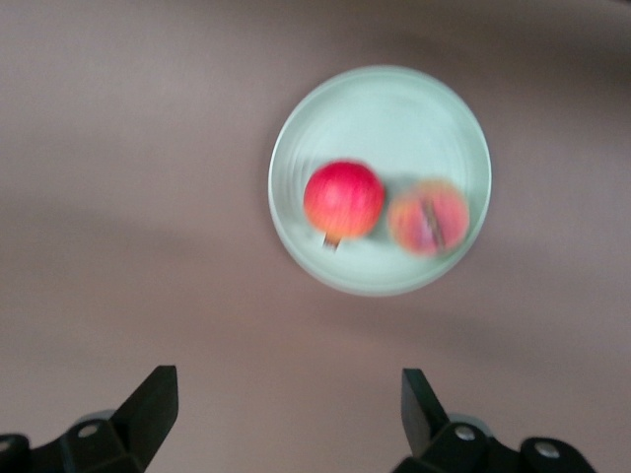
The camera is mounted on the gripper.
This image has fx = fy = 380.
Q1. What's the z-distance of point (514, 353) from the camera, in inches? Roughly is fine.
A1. Estimated at 17 inches.

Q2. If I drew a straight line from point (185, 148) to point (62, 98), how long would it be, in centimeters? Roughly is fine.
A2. I'd say 14 centimeters.

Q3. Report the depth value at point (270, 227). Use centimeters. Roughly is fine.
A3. 42 centimeters or so.

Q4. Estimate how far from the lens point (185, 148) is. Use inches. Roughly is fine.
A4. Somewhere near 16 inches.

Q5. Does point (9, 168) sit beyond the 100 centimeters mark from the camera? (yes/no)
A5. no

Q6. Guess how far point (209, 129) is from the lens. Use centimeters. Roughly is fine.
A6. Roughly 40 centimeters from the viewpoint.

